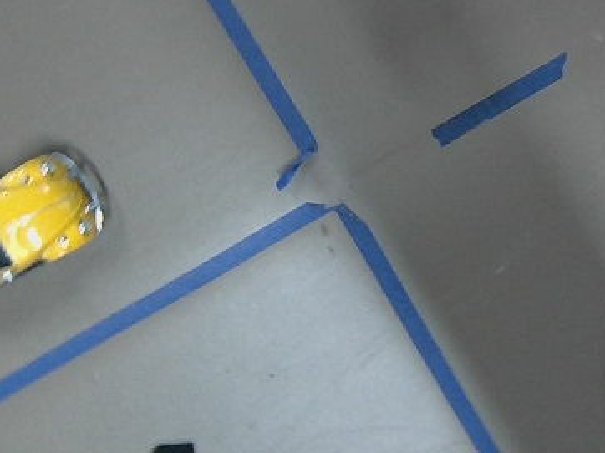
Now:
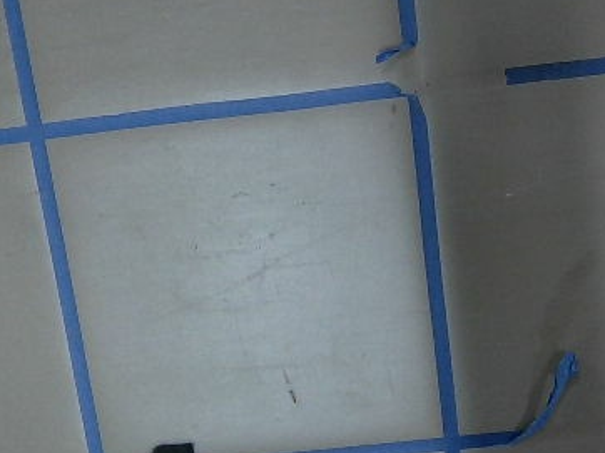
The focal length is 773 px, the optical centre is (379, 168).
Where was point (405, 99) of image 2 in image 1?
[332, 213]
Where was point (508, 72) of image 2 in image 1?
[437, 133]
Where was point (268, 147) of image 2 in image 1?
[204, 332]
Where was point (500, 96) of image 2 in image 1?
[439, 163]
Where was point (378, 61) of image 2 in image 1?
[282, 184]
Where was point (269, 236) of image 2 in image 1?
[251, 428]
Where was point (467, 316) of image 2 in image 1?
[515, 425]
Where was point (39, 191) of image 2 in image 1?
out of view
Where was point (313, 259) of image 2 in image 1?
[311, 434]
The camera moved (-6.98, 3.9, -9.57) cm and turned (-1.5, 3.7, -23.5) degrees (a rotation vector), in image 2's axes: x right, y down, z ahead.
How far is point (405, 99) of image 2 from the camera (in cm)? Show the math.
Match in image 1: (332, 213)
Lens distortion: small
Corrected for the turn = (332, 213) rotated by (1.5, -3.7, 23.5) degrees = (273, 161)
Disparity in x = 273 - 405 = -132 px
Pixels from centre = 273 - 379 = -106 px
Depth = (focal length * move right - pixels from centre * move ahead) / disparity = (773 * (-6.98) - (-106) * (-9.57)) / (-132) = (-5395.54 - 1014.42) / (-132) = -6409.96 / (-132) = 48.6 cm
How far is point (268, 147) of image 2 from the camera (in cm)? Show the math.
Match in image 1: (204, 332)
Lens distortion: small
Corrected for the turn = (204, 332) rotated by (1.5, -3.7, 23.5) degrees = (105, 220)
Disparity in x = 105 - 268 = -163 px
Pixels from centre = 105 - 379 = -274 px
Depth = (focal length * move right - pixels from centre * move ahead) / disparity = (773 * (-6.98) - (-274) * (-9.57)) / (-163) = (-5395.54 - 2622.18) / (-163) = -8017.72 / (-163) = 49.2 cm
